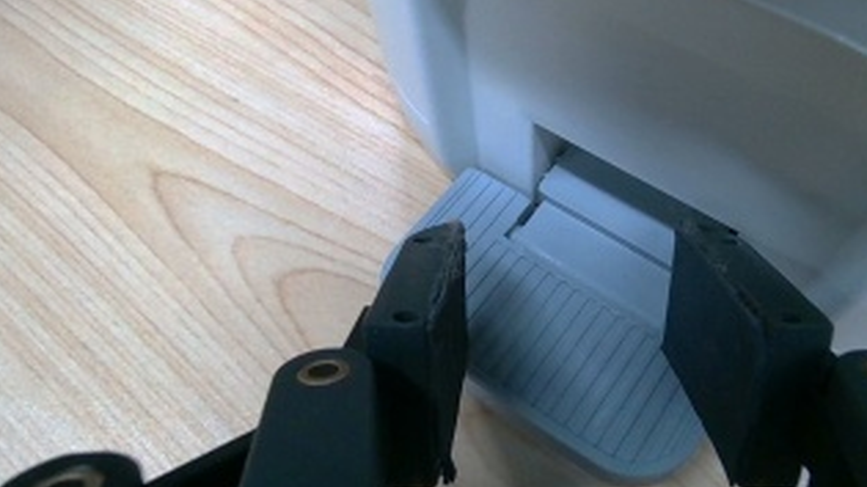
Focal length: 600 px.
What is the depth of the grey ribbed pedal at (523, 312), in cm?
10.6
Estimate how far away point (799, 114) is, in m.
0.065
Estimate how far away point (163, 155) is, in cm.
14.6
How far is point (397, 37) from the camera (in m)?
0.108
